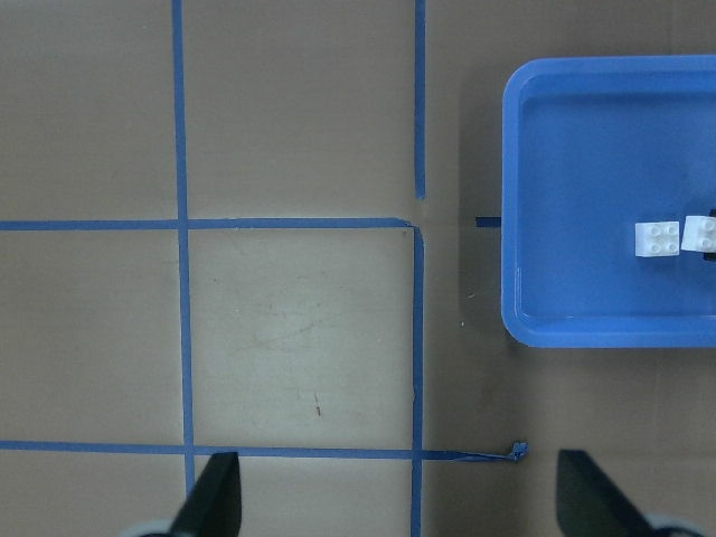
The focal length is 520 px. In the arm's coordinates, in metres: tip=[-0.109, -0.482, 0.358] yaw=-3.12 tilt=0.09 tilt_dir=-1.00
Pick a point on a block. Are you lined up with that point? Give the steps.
Block: pixel (657, 237)
Where the gripper would land: (393, 312)
Offset right in the image ≈ 0.250 m
Offset up in the image ≈ 0.072 m
Image right, in the arm's axes = (cos(yaw), sin(yaw)) = (cos(-3.12), sin(-3.12)) = (-1.000, -0.022)
Image up, in the arm's axes = (-sin(yaw), cos(yaw)) = (0.022, -1.000)
Move = offset right × image right + offset up × image up = 0.250 × (-1.000, -0.022) + 0.072 × (0.022, -1.000) = (-0.248, -0.077) m
Goal = tip + move = (-0.109, -0.482) + (-0.248, -0.077) = (-0.357, -0.559) m
Length of the move = √((-0.248)² + (-0.077)²) = 0.260 m
Lined up (within 0.02 m)? 0.260 ≥ 0.02, so no
